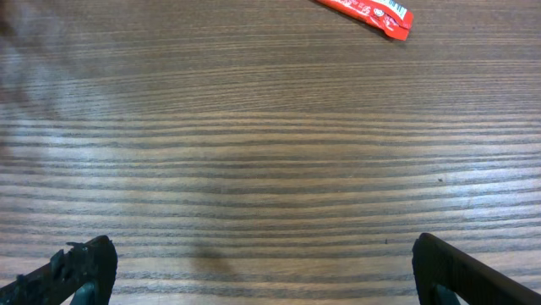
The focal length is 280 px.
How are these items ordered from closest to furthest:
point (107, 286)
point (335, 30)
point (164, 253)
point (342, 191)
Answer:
point (107, 286) < point (164, 253) < point (342, 191) < point (335, 30)

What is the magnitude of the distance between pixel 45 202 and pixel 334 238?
0.172 m

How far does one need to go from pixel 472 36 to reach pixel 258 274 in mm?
246

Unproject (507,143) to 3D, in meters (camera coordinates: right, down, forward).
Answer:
(0.172, -0.007, 0.199)

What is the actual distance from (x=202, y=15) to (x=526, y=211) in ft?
0.875

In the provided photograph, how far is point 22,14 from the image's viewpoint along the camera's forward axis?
0.187 metres

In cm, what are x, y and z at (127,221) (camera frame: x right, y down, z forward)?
(-8.5, 4.0, 16.0)

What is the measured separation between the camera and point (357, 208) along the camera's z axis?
17.5 cm

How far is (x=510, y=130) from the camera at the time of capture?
0.202 metres

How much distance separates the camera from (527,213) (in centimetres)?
18.6

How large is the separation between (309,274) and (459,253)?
0.331 feet

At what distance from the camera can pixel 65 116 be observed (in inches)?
6.77

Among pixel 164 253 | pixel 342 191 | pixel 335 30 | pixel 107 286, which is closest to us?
pixel 107 286

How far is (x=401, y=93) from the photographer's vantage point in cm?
20.1

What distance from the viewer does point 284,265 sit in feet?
0.533

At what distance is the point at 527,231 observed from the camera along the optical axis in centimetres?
18.3

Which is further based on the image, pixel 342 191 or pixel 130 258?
pixel 342 191

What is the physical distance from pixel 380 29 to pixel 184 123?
0.530ft

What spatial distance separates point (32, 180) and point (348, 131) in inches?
7.81

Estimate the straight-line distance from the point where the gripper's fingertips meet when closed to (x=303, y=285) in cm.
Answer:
8.1

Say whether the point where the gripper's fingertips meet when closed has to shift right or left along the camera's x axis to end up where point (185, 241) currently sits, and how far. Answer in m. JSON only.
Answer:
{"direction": "left", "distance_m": 0.050}

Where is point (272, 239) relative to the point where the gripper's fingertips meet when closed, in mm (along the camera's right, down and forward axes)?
(1, 18, 70)

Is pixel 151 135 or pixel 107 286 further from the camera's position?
pixel 151 135

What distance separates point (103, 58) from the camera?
0.185 m

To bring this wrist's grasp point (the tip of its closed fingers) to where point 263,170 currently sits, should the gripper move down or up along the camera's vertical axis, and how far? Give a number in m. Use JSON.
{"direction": "up", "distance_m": 0.023}

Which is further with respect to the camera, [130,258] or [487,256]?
[487,256]

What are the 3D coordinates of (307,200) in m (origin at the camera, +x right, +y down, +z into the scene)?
(0.022, 0.030, 0.174)
